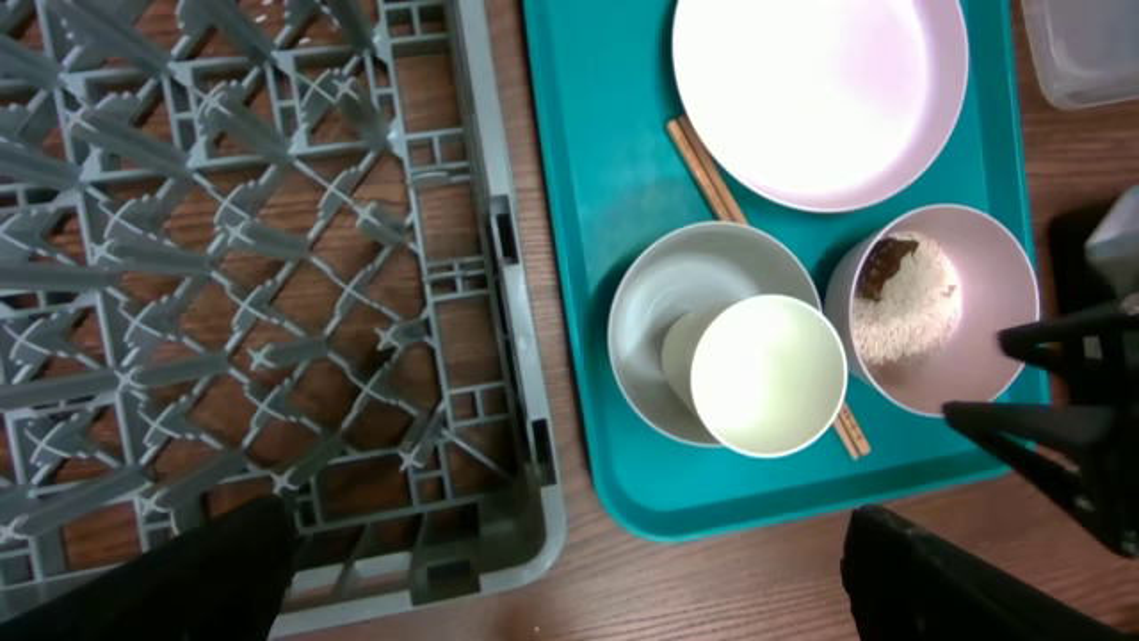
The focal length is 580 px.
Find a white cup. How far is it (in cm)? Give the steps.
Pixel: (766, 373)
Endpoints: (737, 302), (778, 457)
Size in pixels = √((778 - 737)² + (457 - 302)²) = 160 px
Actual size ≈ 7.6 cm
Distance from the camera = focal length × actual size / size in pixels = 580 × 7.6 / 160 = 27.6 cm
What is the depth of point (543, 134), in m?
0.326
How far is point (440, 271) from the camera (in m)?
0.323
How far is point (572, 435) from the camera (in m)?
0.349
